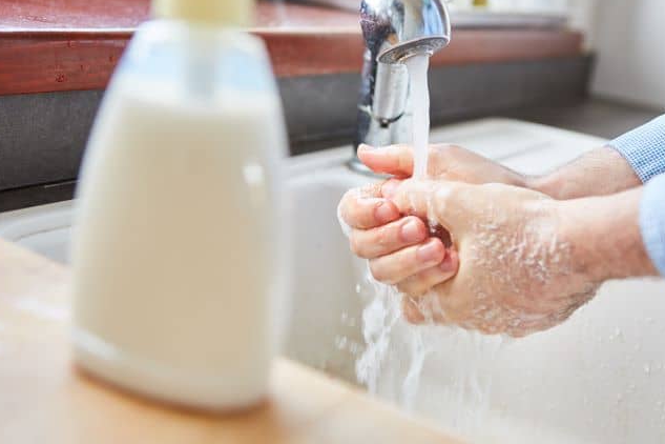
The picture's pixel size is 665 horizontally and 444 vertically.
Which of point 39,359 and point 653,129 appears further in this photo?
point 653,129

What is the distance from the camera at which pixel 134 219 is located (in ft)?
1.02

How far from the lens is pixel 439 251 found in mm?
640

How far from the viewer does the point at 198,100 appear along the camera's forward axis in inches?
12.1

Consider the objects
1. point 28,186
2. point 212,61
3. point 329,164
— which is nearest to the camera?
point 212,61

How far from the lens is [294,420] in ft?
1.09

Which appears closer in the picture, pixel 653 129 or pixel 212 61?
pixel 212 61

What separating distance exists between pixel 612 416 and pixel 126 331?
58 centimetres

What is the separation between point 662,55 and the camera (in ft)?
5.10

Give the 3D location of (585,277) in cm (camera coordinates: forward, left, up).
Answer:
(55, -16, -4)

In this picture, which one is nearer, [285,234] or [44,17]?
[285,234]

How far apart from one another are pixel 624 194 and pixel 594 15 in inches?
47.8

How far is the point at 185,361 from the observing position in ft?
1.04

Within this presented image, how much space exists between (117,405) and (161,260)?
0.06m

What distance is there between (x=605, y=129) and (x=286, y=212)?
1035mm

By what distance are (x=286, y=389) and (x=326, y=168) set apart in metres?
0.56

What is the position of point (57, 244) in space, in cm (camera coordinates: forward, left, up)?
(64, 20, -2)

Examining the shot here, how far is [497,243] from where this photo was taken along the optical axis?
593mm

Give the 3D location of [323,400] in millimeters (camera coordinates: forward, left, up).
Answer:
(349, 4, -72)

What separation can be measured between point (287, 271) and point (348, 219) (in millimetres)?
386

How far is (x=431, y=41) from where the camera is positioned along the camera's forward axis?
708 mm

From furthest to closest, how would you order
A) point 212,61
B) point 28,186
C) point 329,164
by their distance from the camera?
1. point 329,164
2. point 28,186
3. point 212,61

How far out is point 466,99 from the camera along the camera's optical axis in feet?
4.09
